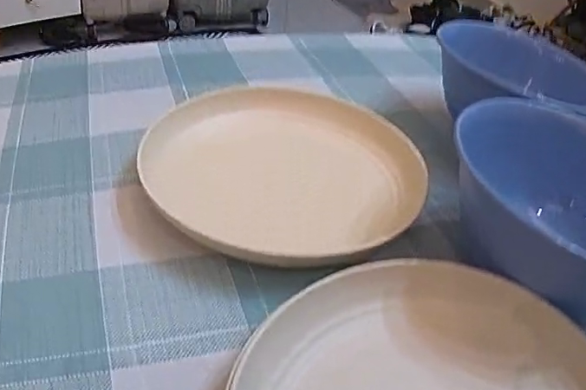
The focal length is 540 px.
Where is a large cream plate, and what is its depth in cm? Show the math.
Location: (270, 174)
Edges: (138, 161), (426, 193)
Span in pixels = sqrt((426 - 138)^2 + (193 - 161)^2) = 290 px
True span ≈ 23.7 cm
Depth = focal length * true span / span in pixels = 540 * 23.7 / 290 = 44.1 cm
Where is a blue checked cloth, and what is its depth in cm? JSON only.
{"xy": [16, 272], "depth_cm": 35.9}
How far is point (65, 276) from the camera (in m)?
0.361
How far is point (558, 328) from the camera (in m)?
0.312
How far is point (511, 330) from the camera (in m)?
0.328
